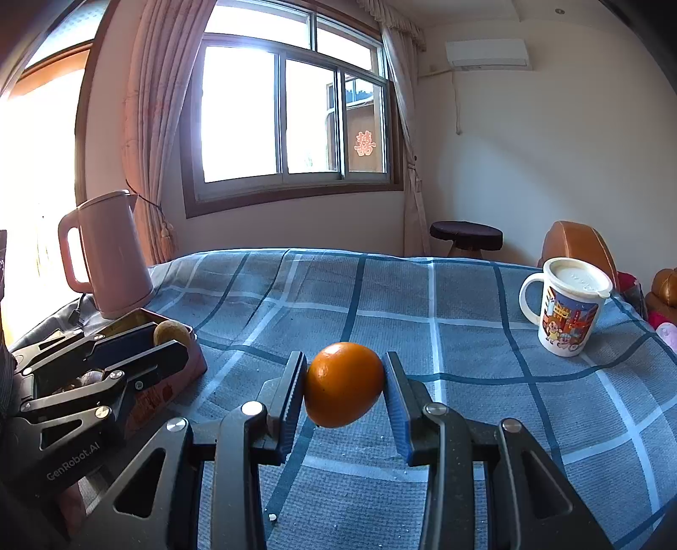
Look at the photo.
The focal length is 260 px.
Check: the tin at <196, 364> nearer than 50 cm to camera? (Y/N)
Y

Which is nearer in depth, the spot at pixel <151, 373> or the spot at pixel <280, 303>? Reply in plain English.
Of the spot at pixel <151, 373> and the spot at pixel <280, 303>, the one in front from the camera's view is the spot at pixel <151, 373>.

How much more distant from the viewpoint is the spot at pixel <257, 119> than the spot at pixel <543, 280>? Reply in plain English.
Along the optical axis, the spot at pixel <257, 119> is offset behind the spot at pixel <543, 280> by 95.5 cm.

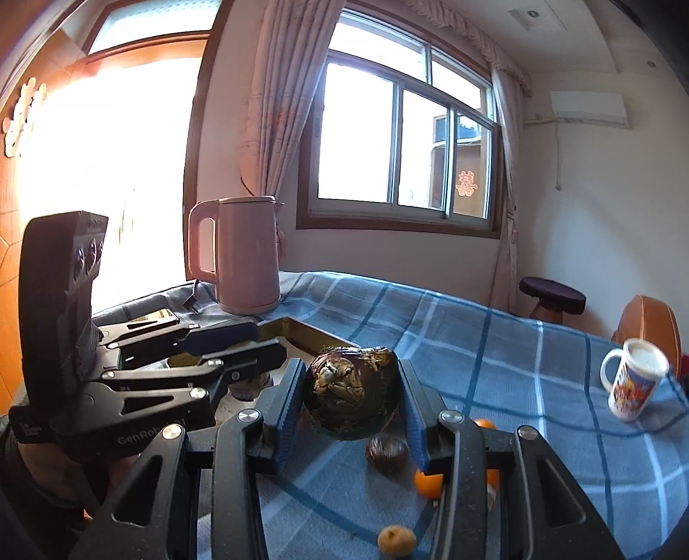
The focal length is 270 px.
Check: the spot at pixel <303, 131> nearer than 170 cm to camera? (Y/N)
Y

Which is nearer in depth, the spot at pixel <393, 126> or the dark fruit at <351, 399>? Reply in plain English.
Of the spot at pixel <393, 126> and the dark fruit at <351, 399>, the one in front from the camera's view is the dark fruit at <351, 399>.

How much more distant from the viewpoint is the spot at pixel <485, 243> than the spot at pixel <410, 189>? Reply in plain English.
Along the optical axis, the spot at pixel <485, 243> is offset behind the spot at pixel <410, 189> by 39.3 cm.

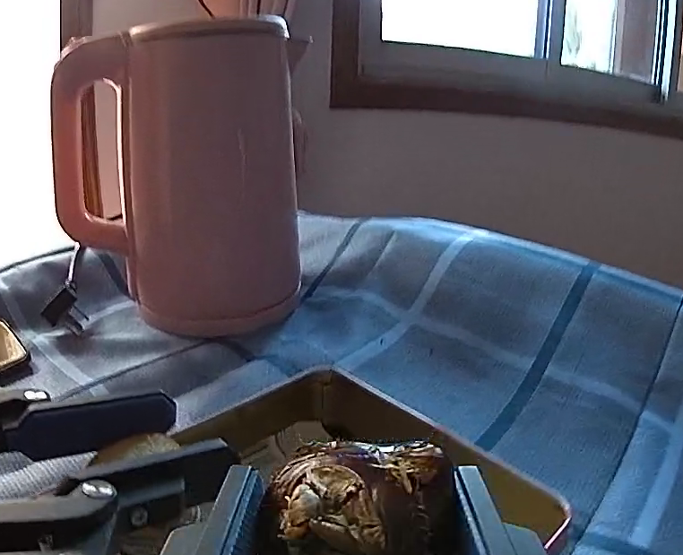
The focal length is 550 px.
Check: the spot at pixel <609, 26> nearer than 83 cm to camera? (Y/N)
N

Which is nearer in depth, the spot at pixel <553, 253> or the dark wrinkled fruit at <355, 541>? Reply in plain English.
Of the spot at pixel <553, 253> and the dark wrinkled fruit at <355, 541>, the one in front from the camera's view is the dark wrinkled fruit at <355, 541>.

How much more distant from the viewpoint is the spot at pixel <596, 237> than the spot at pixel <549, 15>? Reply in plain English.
Along the optical axis, the spot at pixel <596, 237> is offset behind the spot at pixel <549, 15> by 25.4 cm.

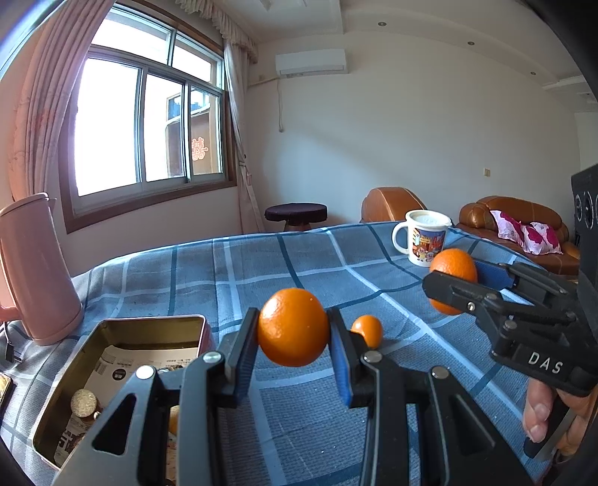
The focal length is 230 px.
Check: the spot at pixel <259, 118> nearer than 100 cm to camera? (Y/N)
N

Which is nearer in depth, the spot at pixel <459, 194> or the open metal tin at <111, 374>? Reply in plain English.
Of the spot at pixel <459, 194> and the open metal tin at <111, 374>, the one in front from the camera's view is the open metal tin at <111, 374>.

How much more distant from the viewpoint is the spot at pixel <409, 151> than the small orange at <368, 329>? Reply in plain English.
Along the optical axis, the spot at pixel <409, 151> is offset behind the small orange at <368, 329> by 185.2 cm.

